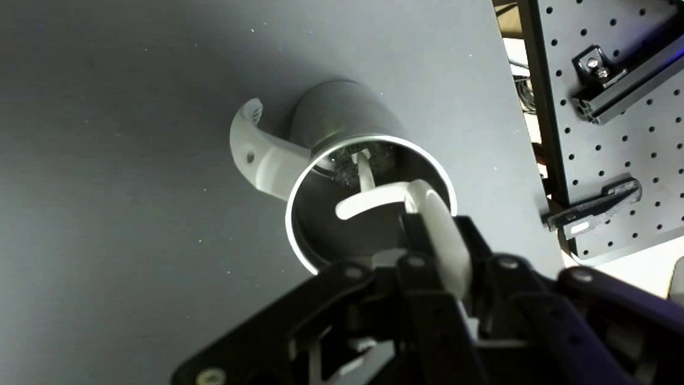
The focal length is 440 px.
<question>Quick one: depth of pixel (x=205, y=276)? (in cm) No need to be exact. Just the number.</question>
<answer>48</answer>
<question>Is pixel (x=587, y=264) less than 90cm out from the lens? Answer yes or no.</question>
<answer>yes</answer>
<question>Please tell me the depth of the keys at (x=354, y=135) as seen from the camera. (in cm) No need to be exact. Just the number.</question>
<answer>can't see any keys</answer>
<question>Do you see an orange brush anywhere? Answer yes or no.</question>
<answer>no</answer>
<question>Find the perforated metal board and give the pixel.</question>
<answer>(x=652, y=138)</answer>
